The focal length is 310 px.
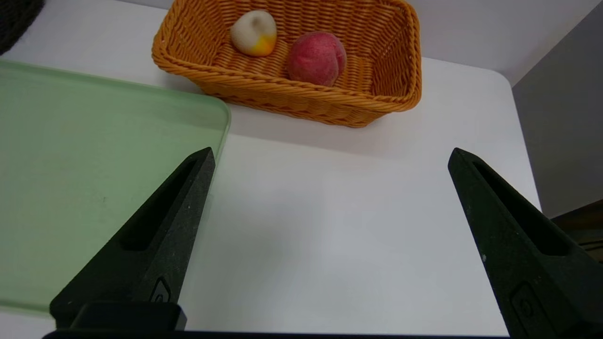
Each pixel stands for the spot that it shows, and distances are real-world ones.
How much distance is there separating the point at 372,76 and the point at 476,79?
7.13 inches

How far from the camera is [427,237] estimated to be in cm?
34.6

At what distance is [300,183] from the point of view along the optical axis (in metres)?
0.360

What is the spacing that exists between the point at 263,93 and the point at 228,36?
15.3 cm

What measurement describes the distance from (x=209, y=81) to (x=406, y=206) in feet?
0.859

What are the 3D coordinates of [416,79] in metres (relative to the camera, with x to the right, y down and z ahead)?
(0.125, -0.102, 0.338)

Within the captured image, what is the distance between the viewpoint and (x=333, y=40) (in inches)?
14.49

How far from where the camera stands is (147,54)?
0.428 meters

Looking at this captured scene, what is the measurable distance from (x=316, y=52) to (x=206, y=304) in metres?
0.294

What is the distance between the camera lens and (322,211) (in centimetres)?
34.7

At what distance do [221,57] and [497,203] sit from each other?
415mm

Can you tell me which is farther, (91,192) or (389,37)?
(389,37)

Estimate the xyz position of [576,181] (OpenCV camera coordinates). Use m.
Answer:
(0.613, 0.022, 0.680)

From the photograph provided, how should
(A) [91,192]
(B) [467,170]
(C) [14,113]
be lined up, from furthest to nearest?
1. (C) [14,113]
2. (A) [91,192]
3. (B) [467,170]

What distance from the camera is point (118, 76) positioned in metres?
0.404

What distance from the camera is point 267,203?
34.4 cm

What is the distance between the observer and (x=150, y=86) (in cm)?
39.0

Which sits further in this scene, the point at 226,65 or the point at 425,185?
the point at 226,65

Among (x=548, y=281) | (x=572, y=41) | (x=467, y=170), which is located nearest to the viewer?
(x=548, y=281)

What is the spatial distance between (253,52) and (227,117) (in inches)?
4.04

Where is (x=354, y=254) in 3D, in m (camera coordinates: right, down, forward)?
(0.054, 0.088, 0.328)

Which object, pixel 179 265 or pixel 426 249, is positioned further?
pixel 426 249

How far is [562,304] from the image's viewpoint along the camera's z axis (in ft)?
0.204
